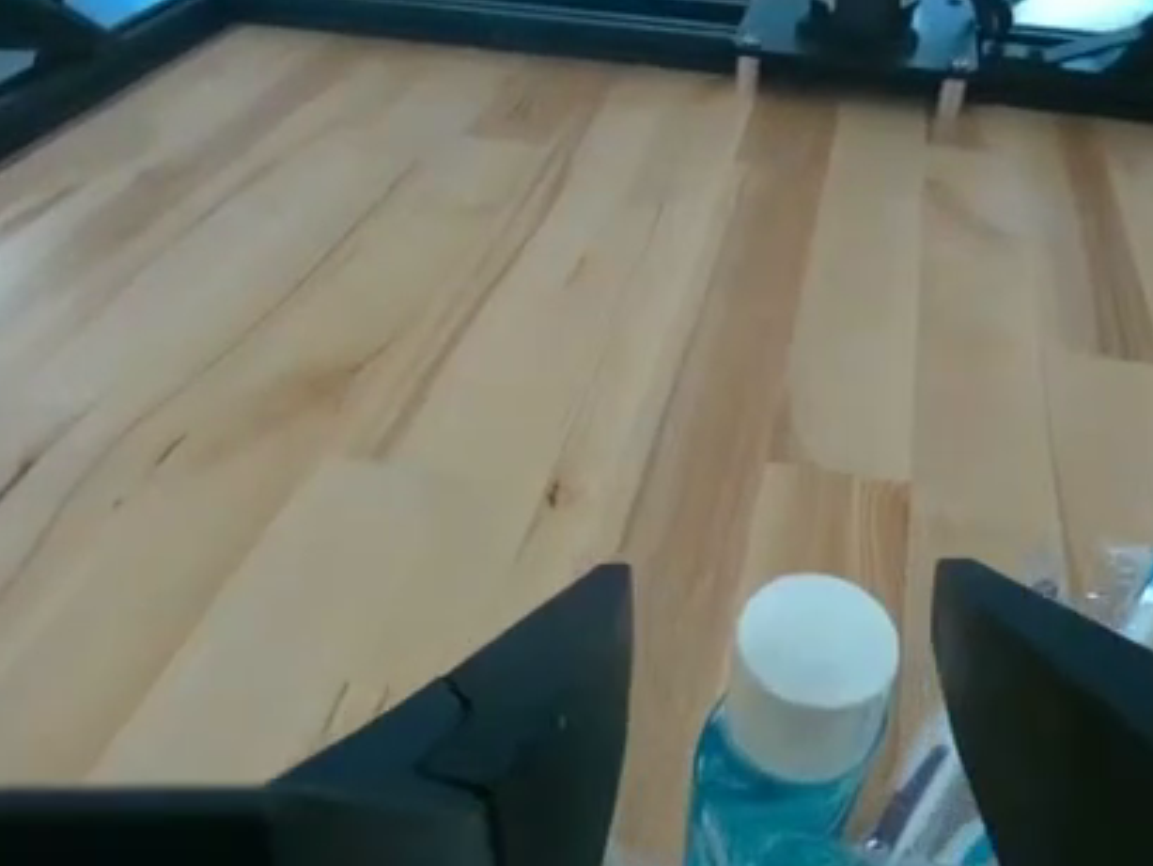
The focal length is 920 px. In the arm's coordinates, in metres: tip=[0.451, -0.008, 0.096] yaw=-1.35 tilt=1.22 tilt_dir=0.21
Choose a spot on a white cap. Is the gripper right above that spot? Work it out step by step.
White cap: at (813, 667)
Where the gripper would land: (780, 700)
Error right in the picture ≈ 0.004 m
Error up in the picture ≈ 0.003 m
Picture right, in the arm's axes = (cos(yaw), sin(yaw)) = (cos(-1.35), sin(-1.35)) = (0.219, -0.976)
Picture up, in the arm's axes = (-sin(yaw), cos(yaw)) = (0.976, 0.219)
Move = error right * picture right + error up * picture up = 0.004 * (0.219, -0.976) + 0.003 * (0.976, 0.219) = (0.004, -0.003) m
Goal = tip + move = (0.451, -0.008) + (0.004, -0.003) = (0.455, -0.011) m
Distance to move = sqrt(0.004^2 + (-0.003)^2) = 0.005 m
Lined up (within 0.02 m)? 0.005 < 0.02, so yes
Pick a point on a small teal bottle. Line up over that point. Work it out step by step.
Small teal bottle: at (796, 723)
Where the gripper would land: (780, 700)
Error right in the picture ≈ 0.002 m
Error up in the picture ≈ -0.001 m
Picture right, in the arm's axes = (cos(yaw), sin(yaw)) = (cos(-1.35), sin(-1.35)) = (0.219, -0.976)
Picture up, in the arm's axes = (-sin(yaw), cos(yaw)) = (0.976, 0.219)
Move = error right * picture right + error up * picture up = 0.002 * (0.219, -0.976) + (-0.001) * (0.976, 0.219) = (-0.001, -0.002) m
Goal = tip + move = (0.451, -0.008) + (-0.001, -0.002) = (0.450, -0.010) m
Distance to move = sqrt((-0.001)^2 + (-0.002)^2) = 0.002 m
Lined up before moving (within 0.02 m)? 0.002 < 0.02, so yes
